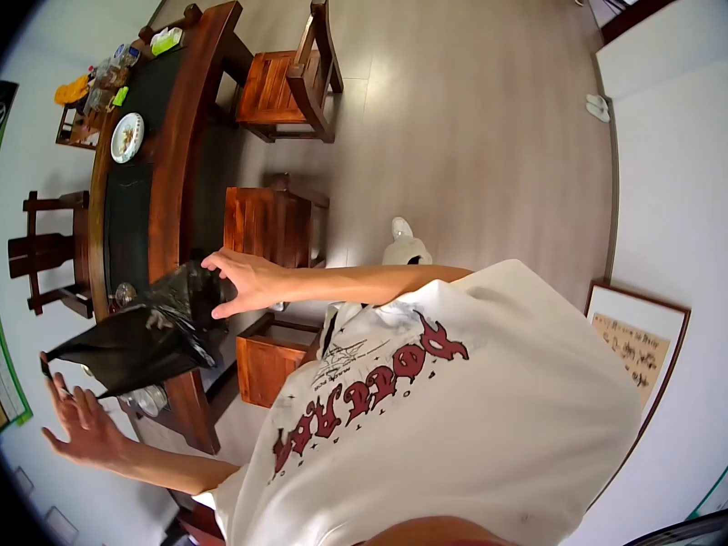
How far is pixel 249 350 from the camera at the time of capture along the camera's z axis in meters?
1.296

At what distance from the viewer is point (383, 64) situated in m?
1.436

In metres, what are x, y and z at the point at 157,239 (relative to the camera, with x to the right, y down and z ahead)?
(-0.842, -0.122, 0.904)

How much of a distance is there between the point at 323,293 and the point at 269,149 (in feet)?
4.827

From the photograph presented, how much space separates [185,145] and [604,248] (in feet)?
8.416

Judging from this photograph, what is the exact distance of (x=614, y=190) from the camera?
1.440 m

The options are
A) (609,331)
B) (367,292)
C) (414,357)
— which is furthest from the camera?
(609,331)

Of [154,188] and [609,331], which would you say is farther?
[609,331]

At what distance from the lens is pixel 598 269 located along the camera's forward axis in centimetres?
154.3

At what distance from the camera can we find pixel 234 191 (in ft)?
3.805

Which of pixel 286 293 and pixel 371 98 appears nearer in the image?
pixel 286 293

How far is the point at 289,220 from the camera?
3.703 ft

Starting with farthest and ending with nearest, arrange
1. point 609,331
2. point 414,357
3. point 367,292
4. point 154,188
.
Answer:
point 609,331 → point 154,188 → point 367,292 → point 414,357

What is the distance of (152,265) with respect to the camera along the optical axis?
3.040ft

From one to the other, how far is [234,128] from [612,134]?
2936mm

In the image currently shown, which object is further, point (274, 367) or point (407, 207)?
point (407, 207)

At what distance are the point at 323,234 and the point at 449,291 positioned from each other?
4.463ft

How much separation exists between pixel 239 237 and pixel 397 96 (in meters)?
1.215

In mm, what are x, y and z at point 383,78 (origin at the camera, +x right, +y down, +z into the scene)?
(96, -1208, 1440)

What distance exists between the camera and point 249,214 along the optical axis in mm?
1175

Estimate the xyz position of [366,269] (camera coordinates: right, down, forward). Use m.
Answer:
(0.003, -0.005, 0.371)

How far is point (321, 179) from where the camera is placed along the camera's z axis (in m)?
1.558

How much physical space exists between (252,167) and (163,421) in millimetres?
1671
